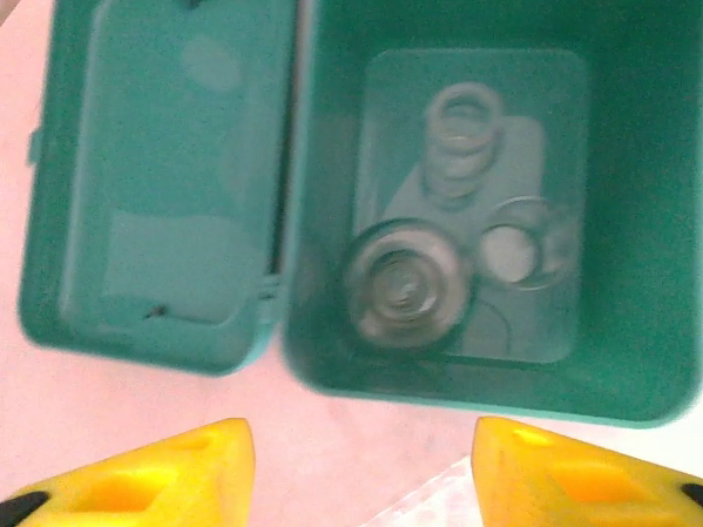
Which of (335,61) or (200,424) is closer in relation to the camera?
(335,61)

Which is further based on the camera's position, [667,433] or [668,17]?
[667,433]

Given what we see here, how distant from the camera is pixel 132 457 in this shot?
0.074 m

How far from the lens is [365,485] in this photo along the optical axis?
0.964 feet

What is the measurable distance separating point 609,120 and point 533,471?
248 mm

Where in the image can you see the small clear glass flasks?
[407, 288]

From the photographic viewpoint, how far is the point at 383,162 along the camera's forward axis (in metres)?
0.307

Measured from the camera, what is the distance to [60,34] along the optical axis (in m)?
0.265

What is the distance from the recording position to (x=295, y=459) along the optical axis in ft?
0.991

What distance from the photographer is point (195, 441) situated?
0.262 feet

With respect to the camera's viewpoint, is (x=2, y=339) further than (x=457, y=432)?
Yes

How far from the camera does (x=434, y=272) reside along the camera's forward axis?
25.0 centimetres

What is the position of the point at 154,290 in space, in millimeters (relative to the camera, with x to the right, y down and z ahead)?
(-106, 14, 247)

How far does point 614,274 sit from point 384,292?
0.394ft

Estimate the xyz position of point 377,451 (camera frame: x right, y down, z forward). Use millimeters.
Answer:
(17, 121, 294)

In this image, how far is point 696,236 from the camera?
0.165m

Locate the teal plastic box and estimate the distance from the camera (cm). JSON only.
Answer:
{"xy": [648, 223], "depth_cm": 20.3}

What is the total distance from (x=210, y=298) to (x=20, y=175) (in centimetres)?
23.5

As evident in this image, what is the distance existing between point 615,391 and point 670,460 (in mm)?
114
